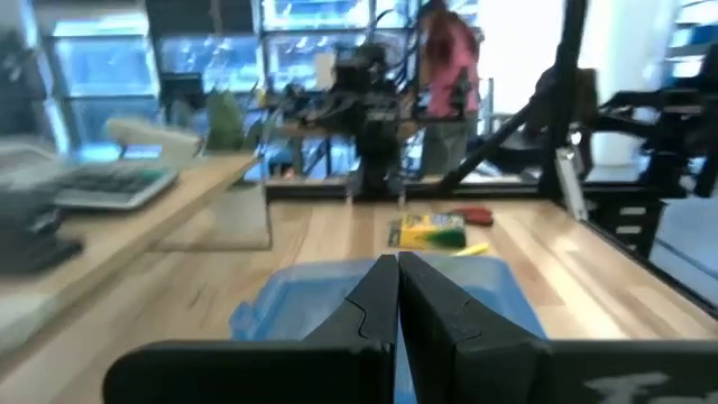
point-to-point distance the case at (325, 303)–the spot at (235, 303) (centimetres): 11
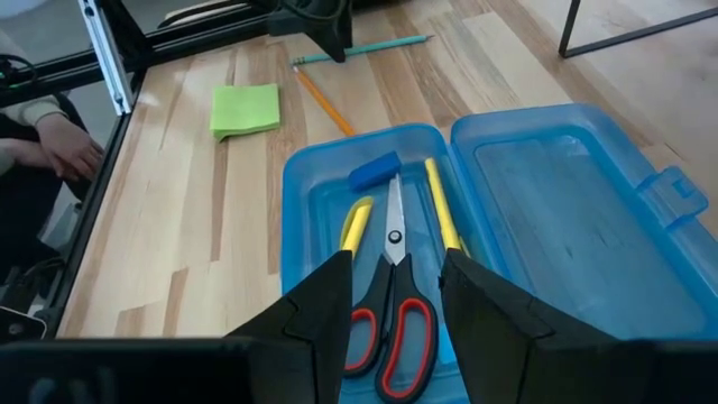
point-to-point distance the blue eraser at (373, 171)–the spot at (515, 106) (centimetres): 17
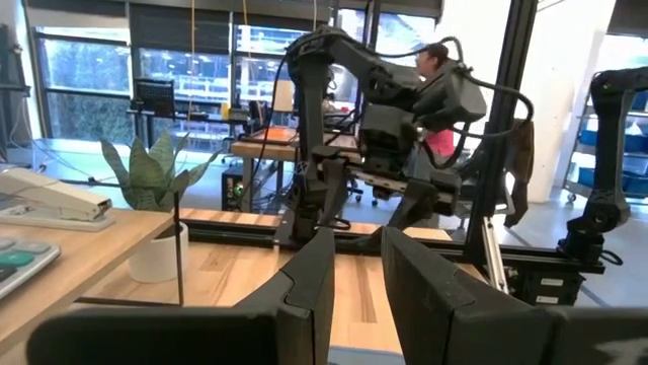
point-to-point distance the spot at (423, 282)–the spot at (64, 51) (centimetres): 504
